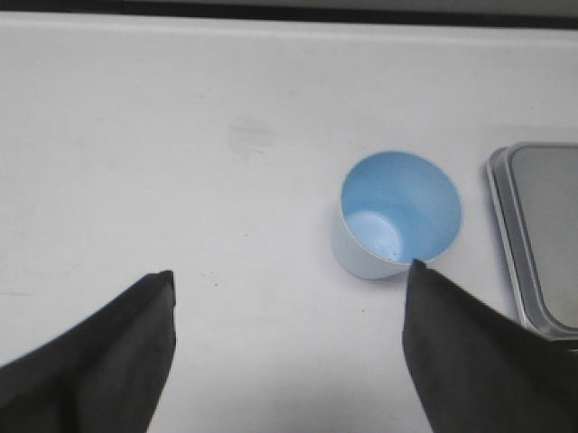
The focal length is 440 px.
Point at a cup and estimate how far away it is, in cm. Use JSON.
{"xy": [400, 207], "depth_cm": 33.2}
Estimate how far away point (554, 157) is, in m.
0.35
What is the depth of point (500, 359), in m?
0.08
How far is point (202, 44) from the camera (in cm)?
41.0
